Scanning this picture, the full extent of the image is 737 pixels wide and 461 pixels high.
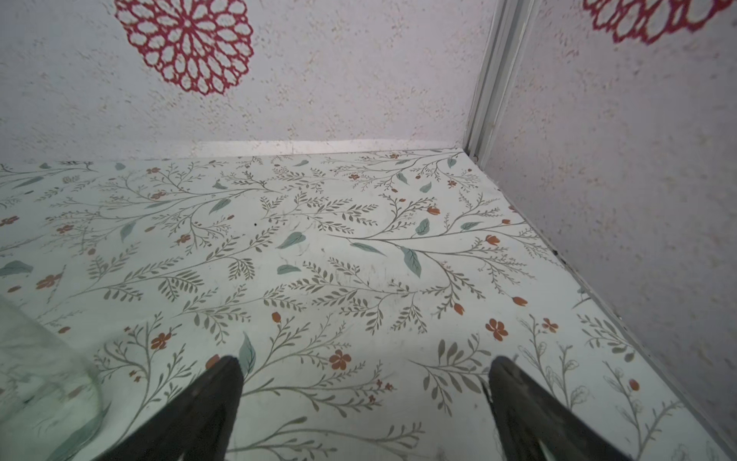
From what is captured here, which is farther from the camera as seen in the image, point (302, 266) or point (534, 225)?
point (534, 225)

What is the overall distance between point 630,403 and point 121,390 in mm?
347

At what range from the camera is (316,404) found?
0.17 meters

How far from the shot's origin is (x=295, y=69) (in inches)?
16.41

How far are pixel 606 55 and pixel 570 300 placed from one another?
0.24 meters

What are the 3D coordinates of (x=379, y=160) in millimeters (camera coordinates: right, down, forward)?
(23, -102, 431)

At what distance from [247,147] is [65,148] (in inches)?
11.77

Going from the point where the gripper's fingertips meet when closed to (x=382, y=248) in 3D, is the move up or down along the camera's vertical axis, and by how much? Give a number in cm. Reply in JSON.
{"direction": "up", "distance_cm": 2.7}

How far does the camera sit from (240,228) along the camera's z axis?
0.30 m

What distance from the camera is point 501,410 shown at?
8.8 centimetres

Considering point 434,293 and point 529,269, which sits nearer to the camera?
point 434,293

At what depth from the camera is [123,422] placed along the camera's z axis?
0.530 ft

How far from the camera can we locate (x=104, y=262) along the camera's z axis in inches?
10.11

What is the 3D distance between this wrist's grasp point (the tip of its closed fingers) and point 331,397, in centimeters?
10.1

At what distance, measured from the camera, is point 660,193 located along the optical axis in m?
0.23

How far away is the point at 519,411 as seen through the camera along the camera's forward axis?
0.08 m

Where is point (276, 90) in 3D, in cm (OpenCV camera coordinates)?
(-14.9, -21.0, 43.1)

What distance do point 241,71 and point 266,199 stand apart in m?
0.22

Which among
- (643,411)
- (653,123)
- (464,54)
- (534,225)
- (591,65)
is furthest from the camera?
(464,54)

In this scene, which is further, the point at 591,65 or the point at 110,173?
the point at 110,173

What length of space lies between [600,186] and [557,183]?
0.181 feet

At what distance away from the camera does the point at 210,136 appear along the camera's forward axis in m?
0.46

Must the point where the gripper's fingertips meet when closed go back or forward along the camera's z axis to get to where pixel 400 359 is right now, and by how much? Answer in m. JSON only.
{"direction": "forward", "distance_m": 0.098}

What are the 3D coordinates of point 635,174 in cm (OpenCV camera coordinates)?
(25.9, -4.5, 24.7)

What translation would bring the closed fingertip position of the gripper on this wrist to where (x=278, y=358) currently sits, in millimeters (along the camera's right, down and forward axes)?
(-65, 42, 96)

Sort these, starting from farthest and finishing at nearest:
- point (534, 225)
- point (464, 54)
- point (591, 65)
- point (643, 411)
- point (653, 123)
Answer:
1. point (464, 54)
2. point (534, 225)
3. point (591, 65)
4. point (653, 123)
5. point (643, 411)

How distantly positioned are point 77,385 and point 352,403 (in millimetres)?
186
